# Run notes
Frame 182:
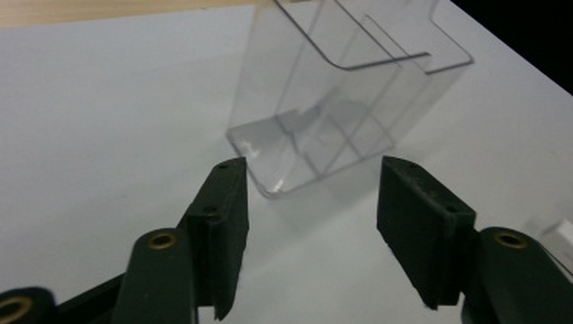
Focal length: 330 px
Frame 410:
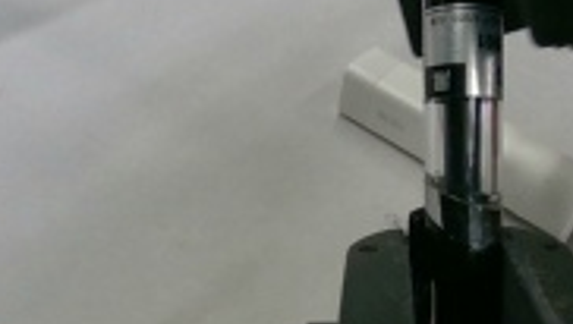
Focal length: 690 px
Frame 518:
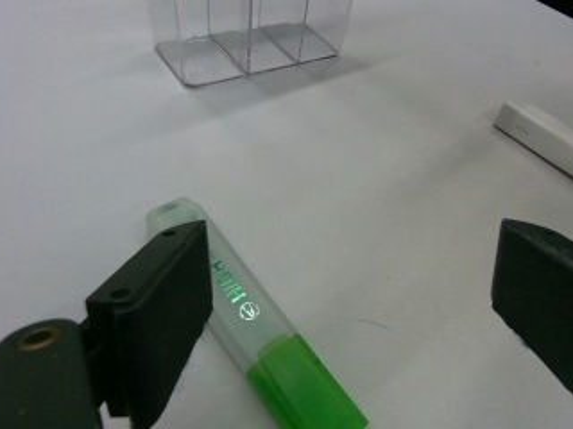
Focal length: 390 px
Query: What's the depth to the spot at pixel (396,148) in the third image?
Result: 24.0 cm
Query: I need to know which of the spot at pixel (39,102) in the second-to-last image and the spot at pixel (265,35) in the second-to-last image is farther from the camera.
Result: the spot at pixel (265,35) in the second-to-last image
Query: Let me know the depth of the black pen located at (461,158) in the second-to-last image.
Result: 8.5 cm
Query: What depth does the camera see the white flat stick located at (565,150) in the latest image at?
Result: 23.4 cm
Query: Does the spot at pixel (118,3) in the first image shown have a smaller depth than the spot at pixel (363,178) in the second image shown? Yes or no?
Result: no
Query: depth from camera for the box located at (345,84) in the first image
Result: 13.1 cm
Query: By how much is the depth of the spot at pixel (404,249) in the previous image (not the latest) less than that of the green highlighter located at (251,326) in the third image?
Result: 6.0 cm
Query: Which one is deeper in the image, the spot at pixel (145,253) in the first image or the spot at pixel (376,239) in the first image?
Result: the spot at pixel (376,239) in the first image
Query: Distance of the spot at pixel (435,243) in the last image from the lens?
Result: 19.4 cm
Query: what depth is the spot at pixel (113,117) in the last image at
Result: 22.8 cm
